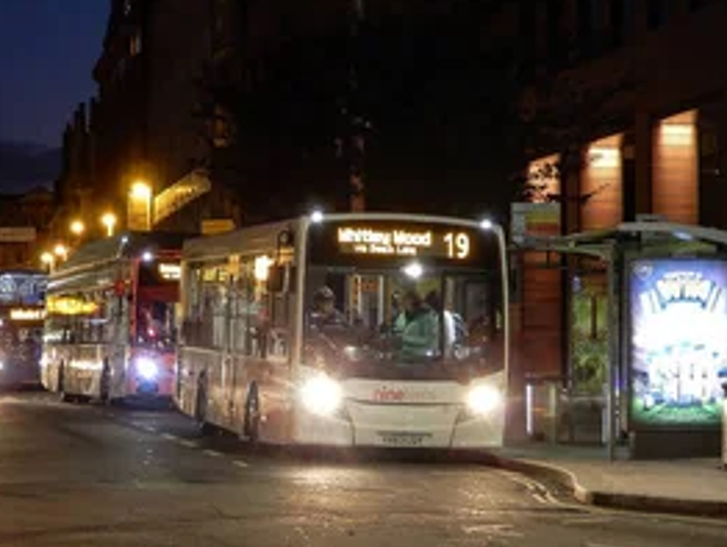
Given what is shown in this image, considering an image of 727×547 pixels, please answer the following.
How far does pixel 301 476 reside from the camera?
20628mm

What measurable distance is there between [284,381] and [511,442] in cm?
367

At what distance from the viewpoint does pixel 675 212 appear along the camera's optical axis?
4155 centimetres

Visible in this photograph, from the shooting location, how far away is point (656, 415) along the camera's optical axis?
2229 centimetres

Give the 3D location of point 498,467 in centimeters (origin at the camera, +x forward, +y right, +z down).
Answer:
(2275, 159, 231)

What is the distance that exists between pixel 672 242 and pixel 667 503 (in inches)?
220

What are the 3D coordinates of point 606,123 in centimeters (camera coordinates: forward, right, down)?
(4082, 511, -315)

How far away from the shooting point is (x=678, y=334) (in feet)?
72.4

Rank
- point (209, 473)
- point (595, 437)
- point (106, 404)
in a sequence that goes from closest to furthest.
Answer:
point (209, 473) < point (595, 437) < point (106, 404)

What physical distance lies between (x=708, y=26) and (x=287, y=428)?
1830 cm

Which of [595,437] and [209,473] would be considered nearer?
[209,473]

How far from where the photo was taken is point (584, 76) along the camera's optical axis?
44.1 meters

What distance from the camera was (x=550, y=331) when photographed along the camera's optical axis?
4913 cm

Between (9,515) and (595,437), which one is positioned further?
(595,437)

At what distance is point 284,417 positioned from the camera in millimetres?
23660

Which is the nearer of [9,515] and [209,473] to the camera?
[9,515]

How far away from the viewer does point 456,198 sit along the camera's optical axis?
3762 cm

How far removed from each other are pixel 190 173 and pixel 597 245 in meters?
53.9

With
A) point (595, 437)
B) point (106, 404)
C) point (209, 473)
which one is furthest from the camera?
point (106, 404)

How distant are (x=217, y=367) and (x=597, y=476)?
9143 mm

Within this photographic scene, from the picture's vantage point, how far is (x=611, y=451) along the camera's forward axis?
2260cm

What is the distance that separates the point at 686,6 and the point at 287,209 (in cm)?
928

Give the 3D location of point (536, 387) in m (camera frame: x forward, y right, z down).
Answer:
(25.30, 2.28, 1.50)
